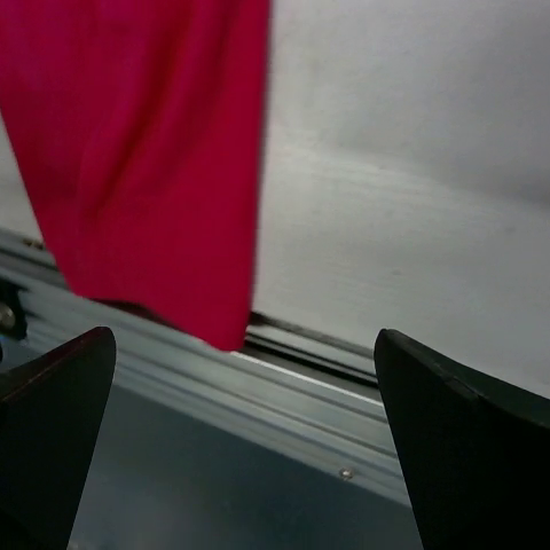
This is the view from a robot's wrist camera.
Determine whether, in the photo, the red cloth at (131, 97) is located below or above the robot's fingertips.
above
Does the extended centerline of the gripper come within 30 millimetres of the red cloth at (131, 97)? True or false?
false
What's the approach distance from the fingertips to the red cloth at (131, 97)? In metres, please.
0.159 metres
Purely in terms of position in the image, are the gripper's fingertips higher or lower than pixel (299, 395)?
higher
